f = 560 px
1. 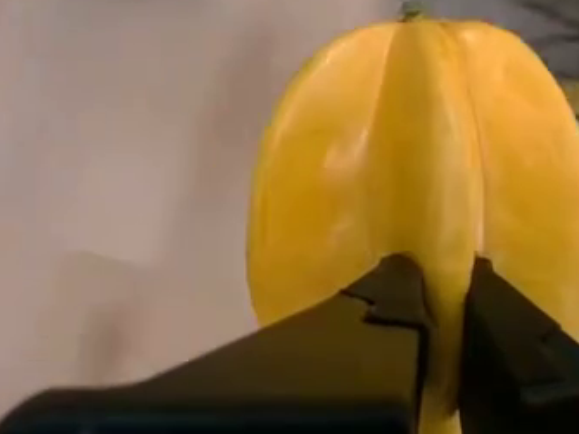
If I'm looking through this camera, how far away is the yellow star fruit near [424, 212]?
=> Relative to the camera, the yellow star fruit near [424, 212] sits at a depth of 0.093 m.
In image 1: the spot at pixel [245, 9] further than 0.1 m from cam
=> yes
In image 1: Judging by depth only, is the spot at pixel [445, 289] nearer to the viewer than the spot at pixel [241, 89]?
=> yes
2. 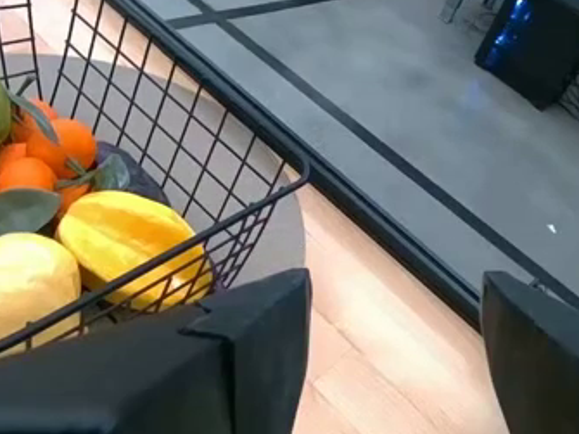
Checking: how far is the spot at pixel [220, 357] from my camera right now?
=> The camera sees the spot at pixel [220, 357] at a depth of 0.065 m.
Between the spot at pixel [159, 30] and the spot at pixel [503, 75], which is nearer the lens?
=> From the camera's viewpoint, the closer of the spot at pixel [503, 75] and the spot at pixel [159, 30] is the spot at pixel [159, 30].
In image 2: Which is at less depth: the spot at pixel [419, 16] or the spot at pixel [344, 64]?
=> The nearer to the camera, of the spot at pixel [419, 16] and the spot at pixel [344, 64], is the spot at pixel [344, 64].
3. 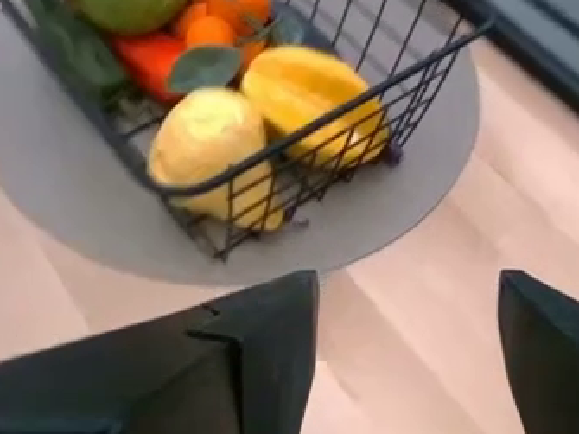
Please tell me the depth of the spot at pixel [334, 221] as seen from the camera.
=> The distance from the camera to the spot at pixel [334, 221] comes out to 0.361 m.
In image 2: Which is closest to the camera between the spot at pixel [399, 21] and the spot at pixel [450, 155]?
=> Comparing the spot at pixel [399, 21] and the spot at pixel [450, 155], the smaller distance from the camera belongs to the spot at pixel [450, 155].
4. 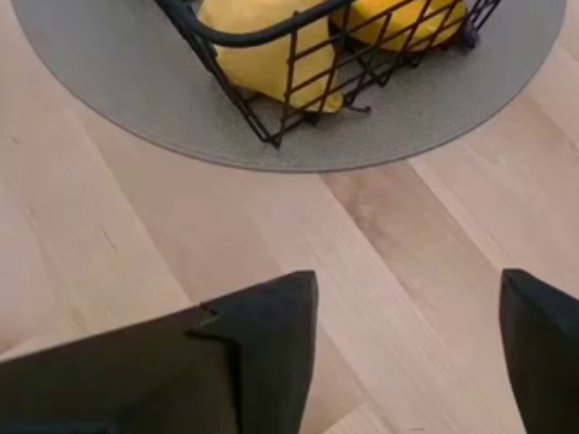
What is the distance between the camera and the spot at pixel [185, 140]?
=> The spot at pixel [185, 140] sits 0.314 m from the camera.
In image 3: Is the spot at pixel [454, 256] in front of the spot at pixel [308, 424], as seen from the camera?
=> no
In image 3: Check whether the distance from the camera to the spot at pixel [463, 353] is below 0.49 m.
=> yes
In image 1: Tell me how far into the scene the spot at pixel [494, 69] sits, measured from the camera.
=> By my estimate, the spot at pixel [494, 69] is 0.108 m from the camera.
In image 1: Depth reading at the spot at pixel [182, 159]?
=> The distance from the camera to the spot at pixel [182, 159] is 0.260 m.
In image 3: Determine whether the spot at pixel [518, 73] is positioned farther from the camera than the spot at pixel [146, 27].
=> yes
